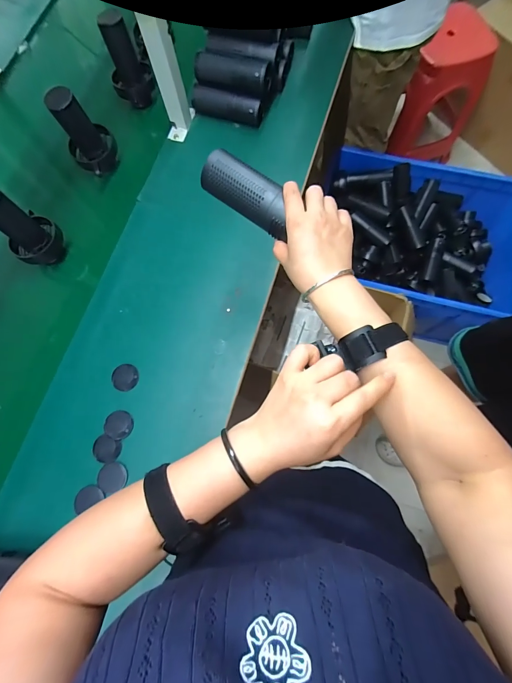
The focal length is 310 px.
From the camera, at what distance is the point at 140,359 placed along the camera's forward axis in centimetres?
61.3

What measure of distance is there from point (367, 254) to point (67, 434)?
102.7 centimetres

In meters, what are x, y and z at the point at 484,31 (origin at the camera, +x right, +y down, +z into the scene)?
(0.850, -1.153, 1.167)

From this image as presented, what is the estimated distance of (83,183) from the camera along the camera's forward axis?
42.63 inches

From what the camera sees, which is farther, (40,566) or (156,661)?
(40,566)

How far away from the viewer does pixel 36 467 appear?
567 millimetres

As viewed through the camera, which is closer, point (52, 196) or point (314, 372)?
point (314, 372)

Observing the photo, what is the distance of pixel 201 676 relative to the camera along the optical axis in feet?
0.485

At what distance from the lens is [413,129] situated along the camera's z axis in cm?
139.2

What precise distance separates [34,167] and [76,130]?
47.8 cm

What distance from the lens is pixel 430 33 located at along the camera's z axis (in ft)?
2.677

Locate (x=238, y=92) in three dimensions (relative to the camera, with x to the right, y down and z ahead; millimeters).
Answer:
(-38, -554, 699)

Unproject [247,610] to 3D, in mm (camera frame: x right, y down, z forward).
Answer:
(-5, 155, 181)

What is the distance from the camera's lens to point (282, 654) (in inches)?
6.43

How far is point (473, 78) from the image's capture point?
1275 millimetres

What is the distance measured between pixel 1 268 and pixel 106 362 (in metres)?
0.429

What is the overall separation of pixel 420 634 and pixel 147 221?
28.31 inches

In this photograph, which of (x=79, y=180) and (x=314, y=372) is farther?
(x=79, y=180)

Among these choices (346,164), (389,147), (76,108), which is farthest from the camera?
(389,147)

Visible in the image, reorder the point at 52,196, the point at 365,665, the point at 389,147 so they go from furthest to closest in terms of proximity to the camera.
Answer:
the point at 389,147 → the point at 52,196 → the point at 365,665

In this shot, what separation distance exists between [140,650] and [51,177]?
127.3cm

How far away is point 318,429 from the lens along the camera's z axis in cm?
24.4

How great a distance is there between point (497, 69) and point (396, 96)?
2.793 feet
